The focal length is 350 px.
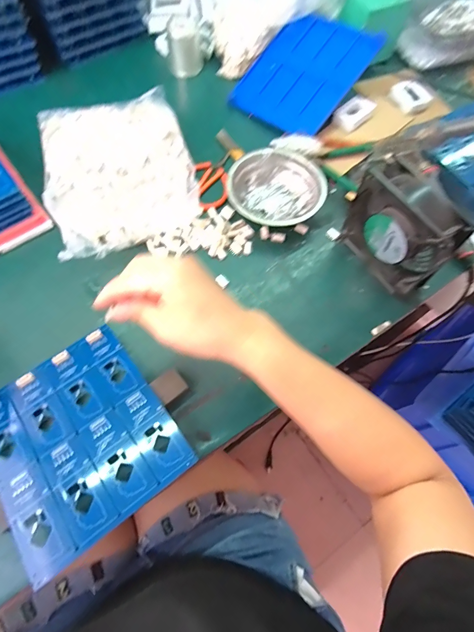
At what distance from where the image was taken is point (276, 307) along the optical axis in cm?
44.1

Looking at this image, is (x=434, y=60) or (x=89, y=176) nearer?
(x=89, y=176)

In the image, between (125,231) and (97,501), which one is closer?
(97,501)

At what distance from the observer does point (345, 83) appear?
54.9 centimetres

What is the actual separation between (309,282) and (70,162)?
362mm

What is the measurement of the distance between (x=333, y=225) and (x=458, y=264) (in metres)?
0.174

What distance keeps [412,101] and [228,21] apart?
1.100 feet

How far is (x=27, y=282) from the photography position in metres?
0.443

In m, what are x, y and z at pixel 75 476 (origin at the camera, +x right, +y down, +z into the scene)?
(-0.150, 0.149, 0.329)

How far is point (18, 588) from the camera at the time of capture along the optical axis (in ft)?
1.011

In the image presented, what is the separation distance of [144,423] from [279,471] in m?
0.857

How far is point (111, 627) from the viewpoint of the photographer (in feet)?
0.726

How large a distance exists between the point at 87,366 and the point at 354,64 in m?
0.585

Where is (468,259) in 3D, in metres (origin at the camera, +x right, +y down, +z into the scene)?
(0.302, -0.074, 0.462)

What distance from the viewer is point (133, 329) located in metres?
0.417

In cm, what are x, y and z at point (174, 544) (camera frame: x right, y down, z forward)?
(-7.8, 28.1, 43.6)

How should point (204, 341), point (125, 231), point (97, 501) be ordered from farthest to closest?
point (125, 231), point (97, 501), point (204, 341)

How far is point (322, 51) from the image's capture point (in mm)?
570

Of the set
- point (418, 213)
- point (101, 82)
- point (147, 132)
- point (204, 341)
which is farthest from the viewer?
point (101, 82)

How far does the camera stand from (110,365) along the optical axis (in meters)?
0.388

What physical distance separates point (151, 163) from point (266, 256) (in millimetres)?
209

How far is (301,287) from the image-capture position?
1.478ft

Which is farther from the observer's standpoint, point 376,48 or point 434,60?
point 434,60
